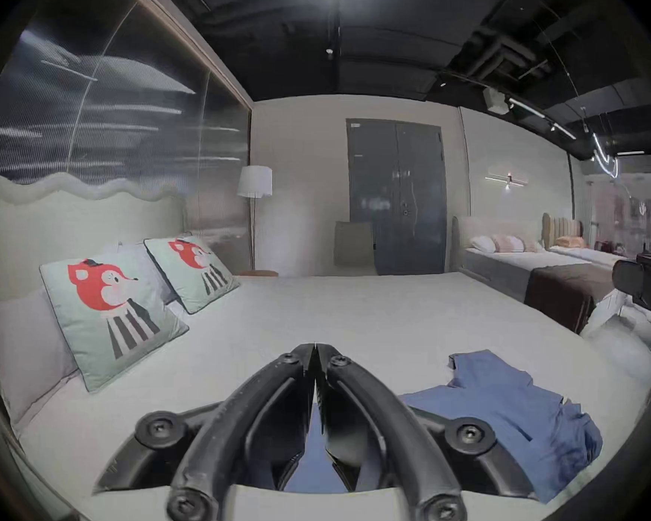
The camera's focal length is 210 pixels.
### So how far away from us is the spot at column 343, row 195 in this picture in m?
~2.7 meters

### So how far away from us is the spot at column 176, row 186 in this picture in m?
~1.3 meters

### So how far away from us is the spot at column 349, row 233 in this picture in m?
~2.0 meters

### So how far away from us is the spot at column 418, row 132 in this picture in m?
~2.5 meters

